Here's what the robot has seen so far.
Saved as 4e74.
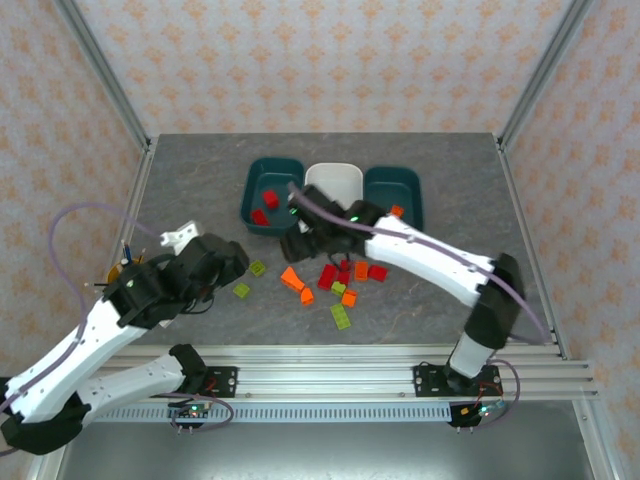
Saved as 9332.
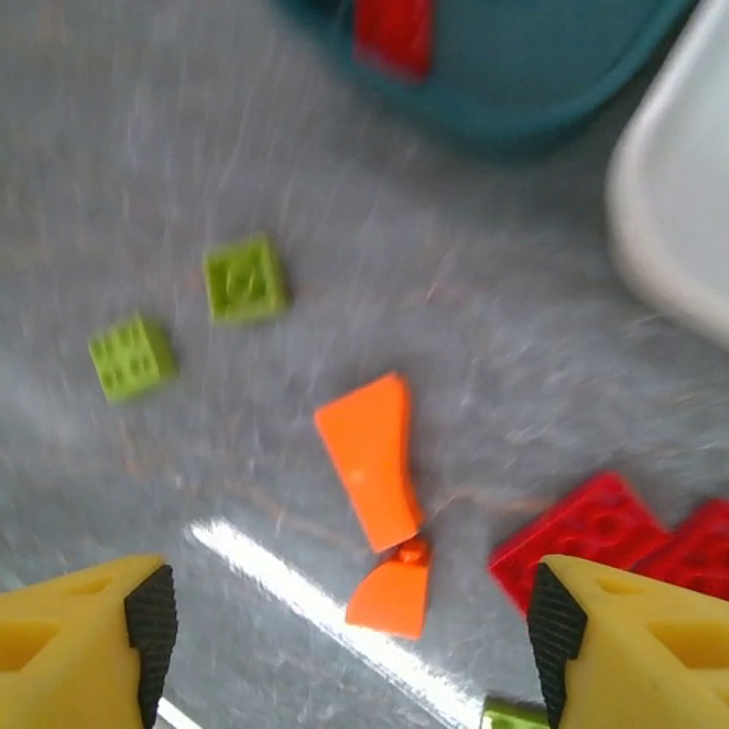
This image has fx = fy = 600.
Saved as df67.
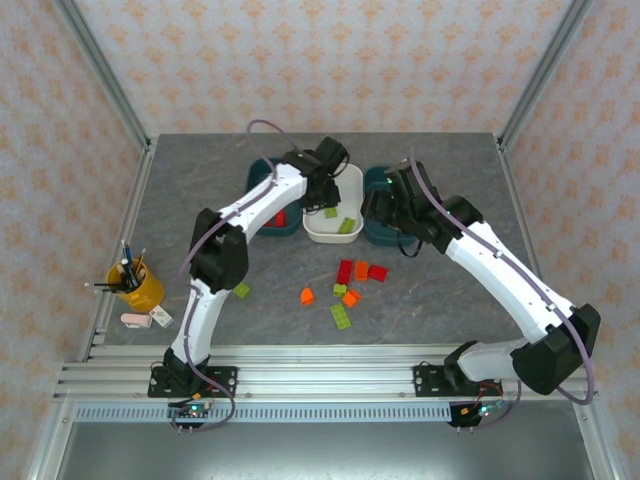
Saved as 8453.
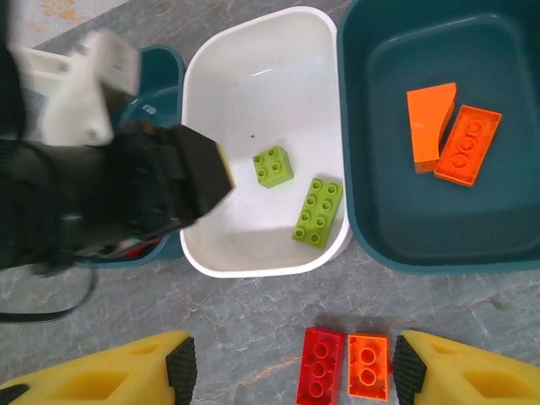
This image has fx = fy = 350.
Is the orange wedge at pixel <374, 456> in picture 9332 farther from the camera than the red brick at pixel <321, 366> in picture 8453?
nope
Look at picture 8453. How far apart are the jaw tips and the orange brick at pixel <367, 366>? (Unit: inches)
8.6in
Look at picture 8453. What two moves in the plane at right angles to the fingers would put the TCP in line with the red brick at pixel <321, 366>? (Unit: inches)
right: 0.9in, down: 7.0in
